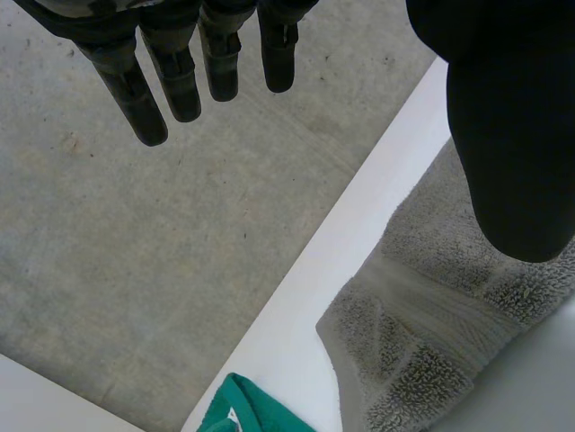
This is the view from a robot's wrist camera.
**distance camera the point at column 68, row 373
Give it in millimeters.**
559 mm

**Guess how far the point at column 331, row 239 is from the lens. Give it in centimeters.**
53.9 cm

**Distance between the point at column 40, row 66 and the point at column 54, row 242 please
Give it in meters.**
0.273 m

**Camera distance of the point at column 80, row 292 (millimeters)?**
560 mm

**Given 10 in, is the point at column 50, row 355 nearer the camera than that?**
no

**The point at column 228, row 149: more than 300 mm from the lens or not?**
yes

